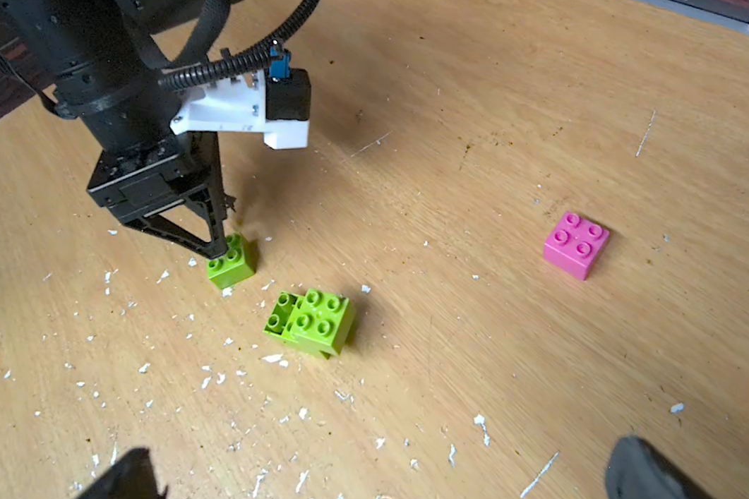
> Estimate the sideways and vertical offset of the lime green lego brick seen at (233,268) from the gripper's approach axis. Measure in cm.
It's 11.3 cm left and 12.8 cm down.
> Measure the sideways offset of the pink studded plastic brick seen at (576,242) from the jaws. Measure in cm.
13.6 cm right, approximately.
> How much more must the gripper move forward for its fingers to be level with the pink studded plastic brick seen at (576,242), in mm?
About 214 mm, forward only.
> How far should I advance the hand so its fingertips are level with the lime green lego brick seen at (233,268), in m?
Roughly 0.252 m ahead of the tips.
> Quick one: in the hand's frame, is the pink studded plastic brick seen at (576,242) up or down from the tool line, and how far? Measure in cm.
Go 8.1 cm down.
